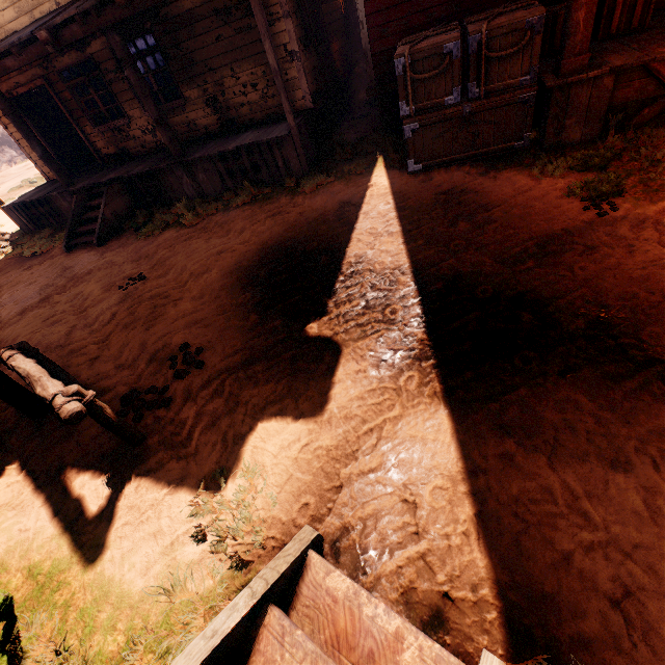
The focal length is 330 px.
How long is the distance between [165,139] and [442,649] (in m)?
9.63

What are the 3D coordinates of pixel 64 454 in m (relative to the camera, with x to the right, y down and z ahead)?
(-2.82, 1.29, 3.51)

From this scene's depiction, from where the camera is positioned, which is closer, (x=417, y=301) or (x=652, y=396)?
(x=652, y=396)

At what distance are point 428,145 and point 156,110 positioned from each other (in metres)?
5.98

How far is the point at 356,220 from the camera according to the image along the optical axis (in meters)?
5.55

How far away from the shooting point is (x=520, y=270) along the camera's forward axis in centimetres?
367

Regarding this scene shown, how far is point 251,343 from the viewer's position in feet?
13.2

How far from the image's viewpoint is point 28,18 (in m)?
8.16

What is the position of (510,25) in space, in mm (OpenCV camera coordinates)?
(2533, -4365, 4727)

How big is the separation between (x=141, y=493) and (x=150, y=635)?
107 centimetres

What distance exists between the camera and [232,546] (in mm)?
2426

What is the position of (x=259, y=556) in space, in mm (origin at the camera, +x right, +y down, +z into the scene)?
(-516, 1578, 2344)

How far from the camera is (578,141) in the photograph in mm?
5309

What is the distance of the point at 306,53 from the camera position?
7.88 m

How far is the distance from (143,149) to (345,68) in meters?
6.94

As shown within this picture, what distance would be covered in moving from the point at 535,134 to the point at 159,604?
7.63 m

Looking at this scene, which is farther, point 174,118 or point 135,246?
point 174,118

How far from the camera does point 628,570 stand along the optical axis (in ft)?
5.93

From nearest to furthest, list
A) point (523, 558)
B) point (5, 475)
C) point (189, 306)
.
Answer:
point (523, 558)
point (5, 475)
point (189, 306)

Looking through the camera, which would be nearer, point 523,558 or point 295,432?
point 523,558

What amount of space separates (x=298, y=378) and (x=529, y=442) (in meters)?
2.06

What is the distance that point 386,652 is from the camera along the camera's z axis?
1723mm

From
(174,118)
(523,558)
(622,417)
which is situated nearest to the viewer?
(523,558)
